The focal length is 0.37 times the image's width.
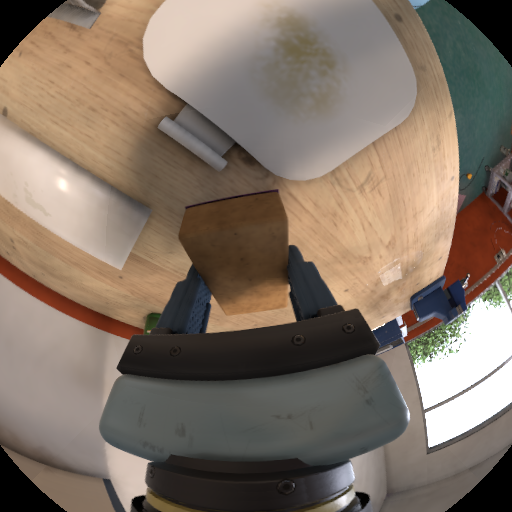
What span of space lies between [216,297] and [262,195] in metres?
0.088

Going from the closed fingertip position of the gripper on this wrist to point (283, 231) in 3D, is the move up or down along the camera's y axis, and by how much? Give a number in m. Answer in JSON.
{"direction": "up", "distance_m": 0.023}

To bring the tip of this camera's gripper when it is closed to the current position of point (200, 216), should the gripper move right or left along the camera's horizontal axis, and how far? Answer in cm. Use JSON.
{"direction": "left", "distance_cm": 2.5}

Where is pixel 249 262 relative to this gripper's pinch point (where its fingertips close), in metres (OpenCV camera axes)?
(0.003, -0.005, -0.033)

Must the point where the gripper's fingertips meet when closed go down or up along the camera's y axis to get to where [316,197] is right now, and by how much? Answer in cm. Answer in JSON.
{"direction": "up", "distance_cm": 6.2}

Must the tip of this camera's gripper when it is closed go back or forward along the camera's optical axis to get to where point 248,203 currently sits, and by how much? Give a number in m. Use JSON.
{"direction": "back", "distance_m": 0.044}

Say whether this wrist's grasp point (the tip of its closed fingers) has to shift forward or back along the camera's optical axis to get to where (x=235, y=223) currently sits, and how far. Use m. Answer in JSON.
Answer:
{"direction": "back", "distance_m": 0.054}

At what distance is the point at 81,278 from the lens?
0.218m

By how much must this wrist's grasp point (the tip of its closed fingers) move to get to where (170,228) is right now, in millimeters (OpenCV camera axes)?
(-76, -36, 20)

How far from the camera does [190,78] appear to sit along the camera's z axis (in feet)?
0.238

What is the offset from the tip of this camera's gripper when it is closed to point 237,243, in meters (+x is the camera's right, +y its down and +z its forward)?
(-0.003, -0.016, -0.046)

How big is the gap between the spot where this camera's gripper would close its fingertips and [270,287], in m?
0.025

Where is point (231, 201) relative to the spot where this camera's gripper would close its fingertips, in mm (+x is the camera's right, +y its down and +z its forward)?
(-7, -42, -40)

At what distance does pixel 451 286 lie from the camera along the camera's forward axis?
34.4 centimetres

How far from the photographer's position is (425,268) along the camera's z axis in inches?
11.79

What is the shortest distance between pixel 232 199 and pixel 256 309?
0.344ft

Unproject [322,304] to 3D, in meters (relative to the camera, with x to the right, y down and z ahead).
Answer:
(0.030, 0.022, 0.082)

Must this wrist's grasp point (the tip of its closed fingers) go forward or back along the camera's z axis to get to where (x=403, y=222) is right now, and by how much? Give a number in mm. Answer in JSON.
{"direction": "forward", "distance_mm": 40}

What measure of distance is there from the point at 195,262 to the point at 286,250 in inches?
2.24

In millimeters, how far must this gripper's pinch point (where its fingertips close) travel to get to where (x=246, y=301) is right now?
30
